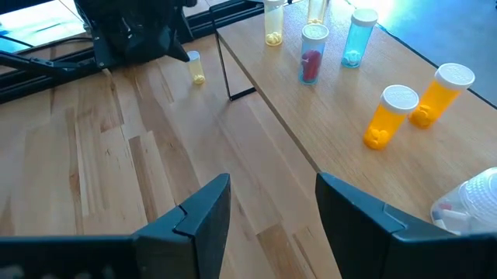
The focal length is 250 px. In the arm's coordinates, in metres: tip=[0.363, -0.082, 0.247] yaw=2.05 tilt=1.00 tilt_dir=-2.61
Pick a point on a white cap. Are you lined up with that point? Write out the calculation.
White cap: at (399, 101)
Spot straight below the gripper: (278, 276)
Offset right in the image ≈ 0.098 m
Offset up in the image ≈ 0.088 m
Image right, in the arm's axes = (cos(yaw), sin(yaw)) = (cos(2.05), sin(2.05)) = (-0.461, 0.887)
Image up, in the arm's axes = (-sin(yaw), cos(yaw)) = (-0.887, -0.461)
Move = offset right × image right + offset up × image up = 0.098 × (-0.461, 0.887) + 0.088 × (-0.887, -0.461) = (-0.123, 0.046) m
Target = tip + move = (0.363, -0.082) + (-0.123, 0.046) = (0.240, -0.036) m
Length of the move = √((-0.123)² + 0.046²) = 0.131 m
Lined up (within 0.02 m)? 0.131 ≥ 0.02, so no
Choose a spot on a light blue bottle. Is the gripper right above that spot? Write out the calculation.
Light blue bottle: at (365, 15)
Spot straight below the gripper: (278, 276)
Offset right in the image ≈ 0.101 m
Offset up in the image ≈ 0.205 m
Image right, in the arm's axes = (cos(yaw), sin(yaw)) = (cos(2.05), sin(2.05)) = (-0.461, 0.887)
Image up, in the arm's axes = (-sin(yaw), cos(yaw)) = (-0.887, -0.461)
Move = offset right × image right + offset up × image up = 0.101 × (-0.461, 0.887) + 0.205 × (-0.887, -0.461) = (-0.228, -0.005) m
Target = tip + move = (0.363, -0.082) + (-0.228, -0.005) = (0.135, -0.087) m
Length of the move = √((-0.228)² + (-0.005)²) = 0.228 m
Lined up (within 0.02 m)? 0.228 ≥ 0.02, so no
